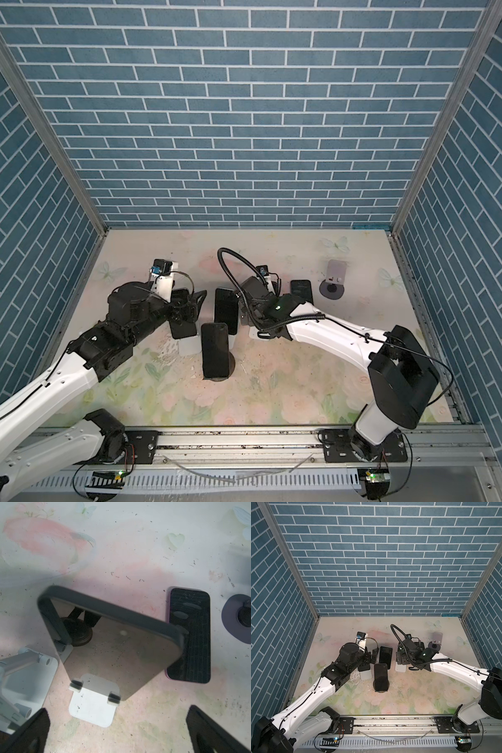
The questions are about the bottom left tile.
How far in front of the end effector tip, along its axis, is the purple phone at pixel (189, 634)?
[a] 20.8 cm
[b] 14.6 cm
b
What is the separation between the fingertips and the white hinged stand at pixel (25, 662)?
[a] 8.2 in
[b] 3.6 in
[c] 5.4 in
c
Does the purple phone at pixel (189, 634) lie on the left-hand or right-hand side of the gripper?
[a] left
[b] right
b
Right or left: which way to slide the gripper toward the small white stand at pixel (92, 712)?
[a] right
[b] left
b
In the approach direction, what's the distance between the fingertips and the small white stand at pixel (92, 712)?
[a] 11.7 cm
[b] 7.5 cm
b
